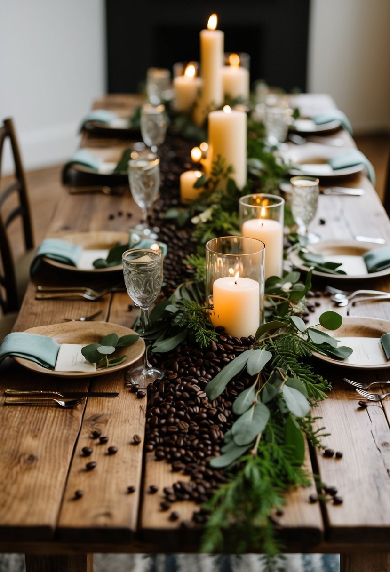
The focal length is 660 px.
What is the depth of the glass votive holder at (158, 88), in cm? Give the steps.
Endpoints: (157, 68), (156, 105)
Physical size ≈ 17.1 cm
Apparent size = sqrt((157 - 156)^2 + (105 - 68)^2) = 37 px
Distance from the camera = focal length * physical size / apparent size = 660 * 17.1 / 37 = 305.0 cm
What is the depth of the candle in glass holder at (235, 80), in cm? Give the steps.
Endpoints: (235, 53), (235, 99)
Physical size ≈ 19.9 cm
Apparent size = 99 - 53 = 46 px
Distance from the camera = focal length * physical size / apparent size = 660 * 19.9 / 46 = 285.5 cm
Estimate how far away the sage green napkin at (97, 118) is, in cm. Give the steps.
Endpoints: (80, 124), (115, 115)
Physical size ≈ 15.5 cm
Apparent size = sqrt((115 - 80)^2 + (124 - 115)^2) = 36 px
Distance from the camera = focal length * physical size / apparent size = 660 * 15.5 / 36 = 284.2 cm
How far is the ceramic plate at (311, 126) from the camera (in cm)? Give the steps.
Endpoints: (288, 128), (342, 128)
Physical size ≈ 21.9 cm
Apparent size = 342 - 288 = 54 px
Distance from the camera = focal length * physical size / apparent size = 660 * 21.9 / 54 = 267.7 cm
